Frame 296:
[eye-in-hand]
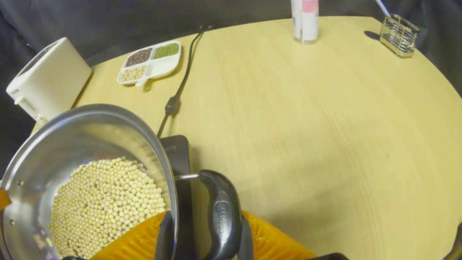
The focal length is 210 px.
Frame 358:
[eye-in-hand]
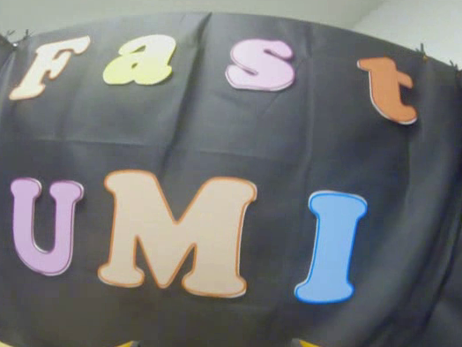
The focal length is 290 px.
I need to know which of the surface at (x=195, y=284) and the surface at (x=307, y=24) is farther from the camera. the surface at (x=307, y=24)
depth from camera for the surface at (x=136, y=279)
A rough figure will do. 59 cm
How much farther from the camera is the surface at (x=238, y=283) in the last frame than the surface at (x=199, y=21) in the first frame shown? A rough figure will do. 9 cm
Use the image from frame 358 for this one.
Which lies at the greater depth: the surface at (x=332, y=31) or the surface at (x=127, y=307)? the surface at (x=332, y=31)
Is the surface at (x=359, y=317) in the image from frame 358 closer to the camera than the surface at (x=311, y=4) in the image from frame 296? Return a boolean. false
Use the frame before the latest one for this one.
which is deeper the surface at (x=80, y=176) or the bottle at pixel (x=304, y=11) the bottle at pixel (x=304, y=11)
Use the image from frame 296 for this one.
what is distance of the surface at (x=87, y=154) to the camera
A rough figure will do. 22 cm
